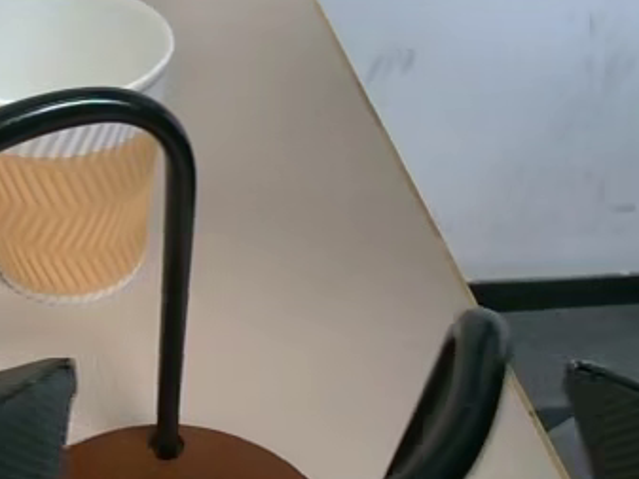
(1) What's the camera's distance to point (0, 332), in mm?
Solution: 241 mm
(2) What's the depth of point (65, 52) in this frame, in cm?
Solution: 25 cm
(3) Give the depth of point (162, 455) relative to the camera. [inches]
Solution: 8 in
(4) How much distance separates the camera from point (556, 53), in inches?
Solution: 37 in
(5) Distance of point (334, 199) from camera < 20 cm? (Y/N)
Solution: N
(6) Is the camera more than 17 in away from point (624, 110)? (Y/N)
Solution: Y
